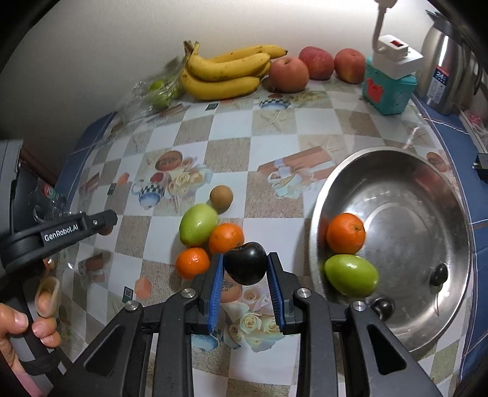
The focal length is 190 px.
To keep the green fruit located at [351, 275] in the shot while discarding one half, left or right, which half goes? Left
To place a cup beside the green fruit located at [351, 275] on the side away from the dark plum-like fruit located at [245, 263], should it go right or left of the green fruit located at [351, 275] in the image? Right
